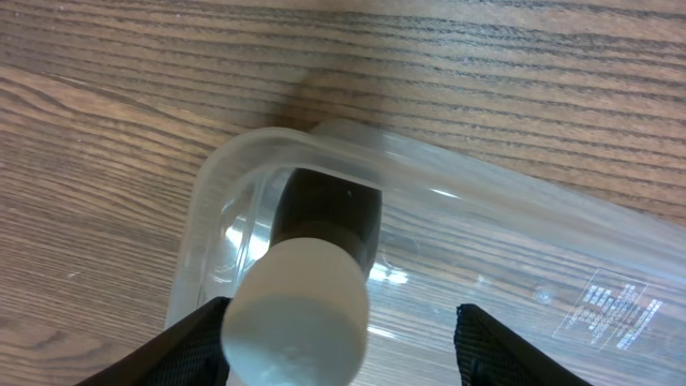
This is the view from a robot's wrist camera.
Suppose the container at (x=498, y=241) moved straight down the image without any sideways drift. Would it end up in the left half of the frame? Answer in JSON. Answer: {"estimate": "no"}
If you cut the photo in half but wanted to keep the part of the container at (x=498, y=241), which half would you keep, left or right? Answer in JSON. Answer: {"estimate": "right"}
